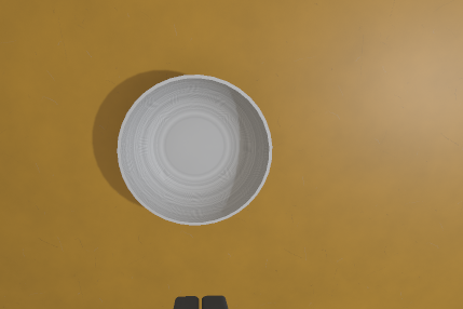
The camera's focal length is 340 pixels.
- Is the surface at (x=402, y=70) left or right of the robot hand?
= right
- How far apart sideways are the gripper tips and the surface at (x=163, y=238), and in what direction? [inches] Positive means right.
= -1.5
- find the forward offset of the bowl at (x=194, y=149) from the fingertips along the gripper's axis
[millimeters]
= 241
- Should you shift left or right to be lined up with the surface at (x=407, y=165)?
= right
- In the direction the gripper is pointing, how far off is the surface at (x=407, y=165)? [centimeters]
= 24.2
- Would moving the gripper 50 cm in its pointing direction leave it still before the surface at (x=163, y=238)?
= no
